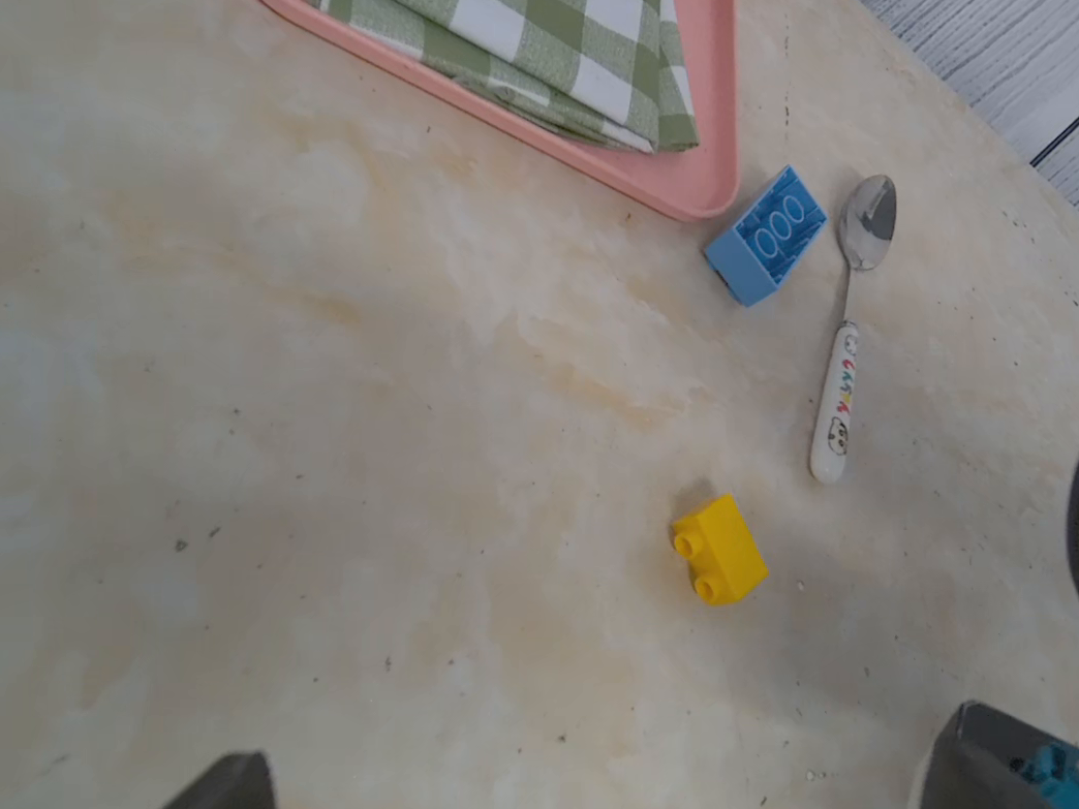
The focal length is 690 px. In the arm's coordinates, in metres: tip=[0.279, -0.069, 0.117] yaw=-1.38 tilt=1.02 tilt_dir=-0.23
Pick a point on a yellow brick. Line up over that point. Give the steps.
Yellow brick: pixel (719, 548)
Where the gripper would land: (350, 746)
Error right in the image ≈ 0.117 m
Error up in the image ≈ 0.057 m
Image right, in the arm's axes = (cos(yaw), sin(yaw)) = (cos(-1.38), sin(-1.38)) = (0.190, -0.982)
Image up, in the arm's axes = (-sin(yaw), cos(yaw)) = (0.982, 0.190)
Move = error right × image right + error up × image up = 0.117 × (0.190, -0.982) + 0.057 × (0.982, 0.190) = (0.078, -0.104) m
Target = tip + move = (0.279, -0.069) + (0.078, -0.104) = (0.357, -0.173) m
Length of the move = √(0.078² + (-0.104)²) = 0.130 m
Lined up to begin with (within 0.02 m)? 0.130 ≥ 0.02, so no
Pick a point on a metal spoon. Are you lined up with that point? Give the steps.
Metal spoon: pixel (843, 337)
Where the gripper would land: (350, 746)
Error right in the image ≈ 0.212 m
Error up in the image ≈ 0.163 m
Image right, in the arm's axes = (cos(yaw), sin(yaw)) = (cos(-1.38), sin(-1.38)) = (0.190, -0.982)
Image up, in the arm's axes = (-sin(yaw), cos(yaw)) = (0.982, 0.190)
Move = error right × image right + error up × image up = 0.212 × (0.190, -0.982) + 0.163 × (0.982, 0.190) = (0.200, -0.177) m
Target = tip + move = (0.279, -0.069) + (0.200, -0.177) = (0.479, -0.246) m
Length of the move = √(0.200² + (-0.177)²) = 0.267 m
Lined up (within 0.02 m)? 0.267 ≥ 0.02, so no
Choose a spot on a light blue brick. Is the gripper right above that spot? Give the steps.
Light blue brick: pixel (771, 238)
Where the gripper would land: (350, 746)
Error right in the image ≈ 0.151 m
Error up in the image ≈ 0.186 m
Image right, in the arm's axes = (cos(yaw), sin(yaw)) = (cos(-1.38), sin(-1.38)) = (0.190, -0.982)
Image up, in the arm's axes = (-sin(yaw), cos(yaw)) = (0.982, 0.190)
Move = error right × image right + error up × image up = 0.151 × (0.190, -0.982) + 0.186 × (0.982, 0.190) = (0.211, -0.113) m
Target = tip + move = (0.279, -0.069) + (0.211, -0.113) = (0.490, -0.182) m
Length of the move = √(0.211² + (-0.113)²) = 0.239 m
Lined up (within 0.02 m)? 0.239 ≥ 0.02, so no
